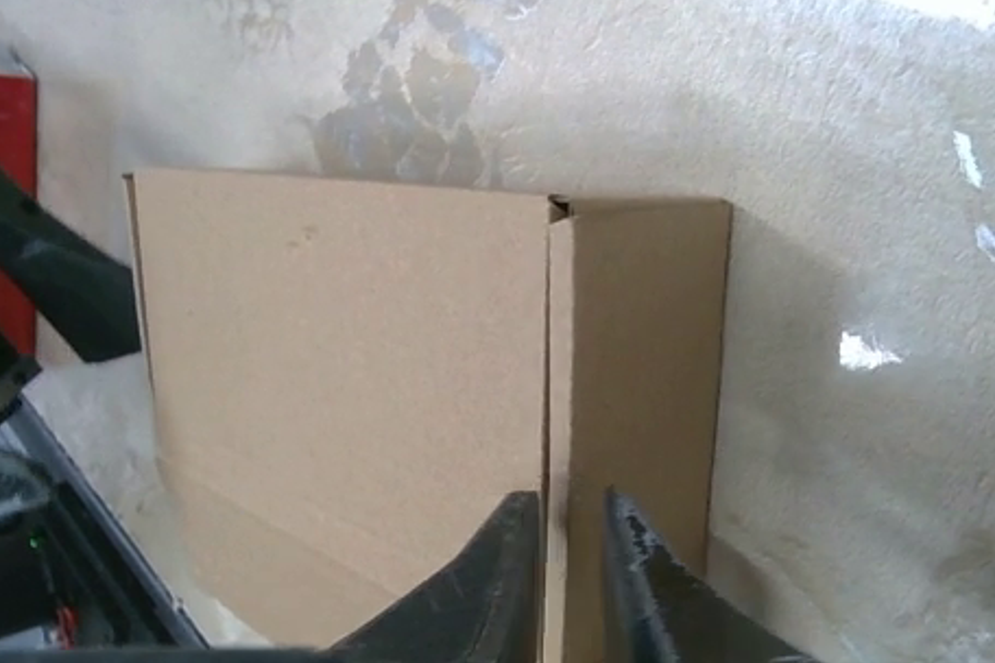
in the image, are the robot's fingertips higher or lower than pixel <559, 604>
higher

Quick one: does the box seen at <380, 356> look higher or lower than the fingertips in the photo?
higher

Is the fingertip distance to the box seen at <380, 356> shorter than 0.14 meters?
yes

